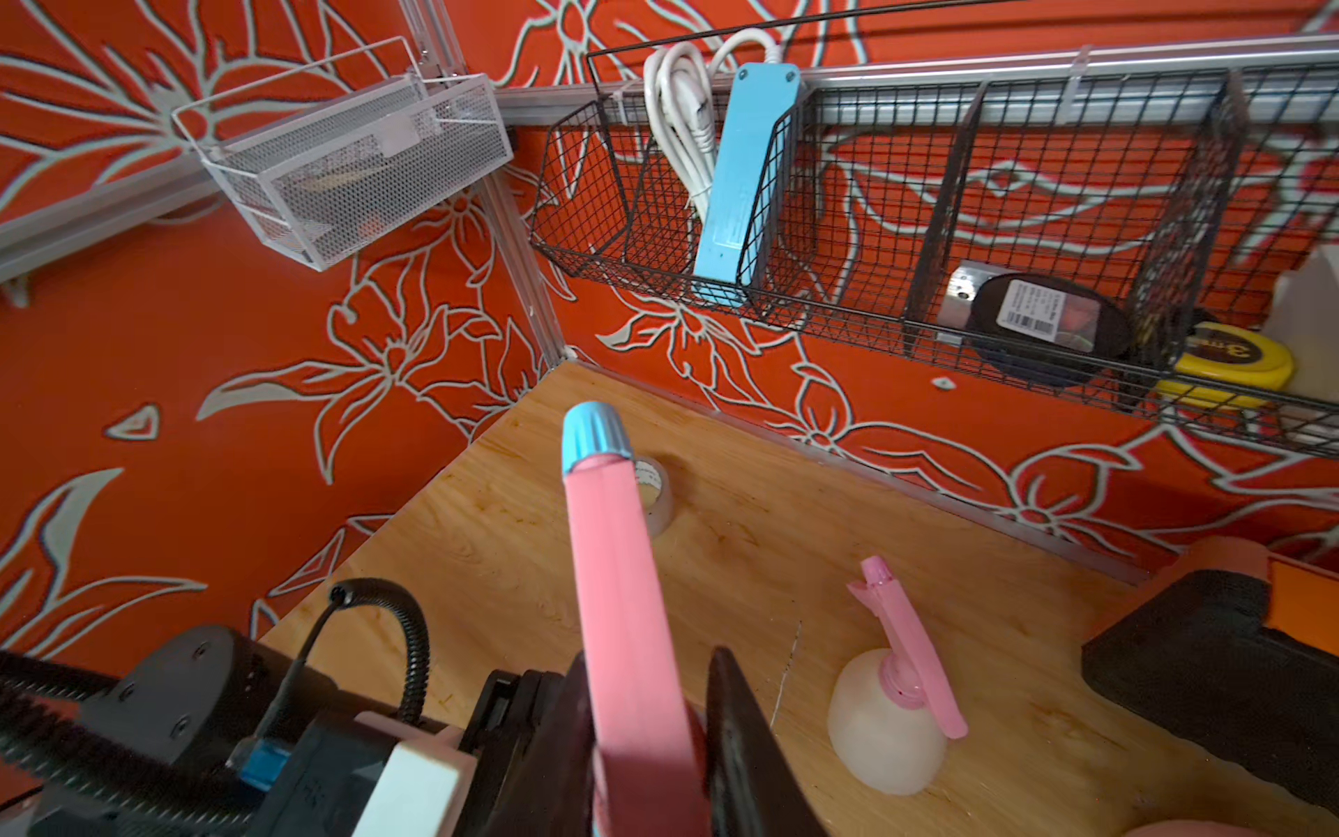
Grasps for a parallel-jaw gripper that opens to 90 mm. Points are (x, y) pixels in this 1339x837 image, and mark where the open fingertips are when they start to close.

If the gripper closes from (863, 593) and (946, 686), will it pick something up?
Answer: No

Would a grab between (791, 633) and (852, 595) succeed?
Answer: No

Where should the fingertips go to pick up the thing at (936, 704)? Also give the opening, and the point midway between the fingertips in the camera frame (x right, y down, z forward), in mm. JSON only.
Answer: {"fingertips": [[857, 636], [923, 604]], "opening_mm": 48, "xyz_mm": [148, 124, 295]}

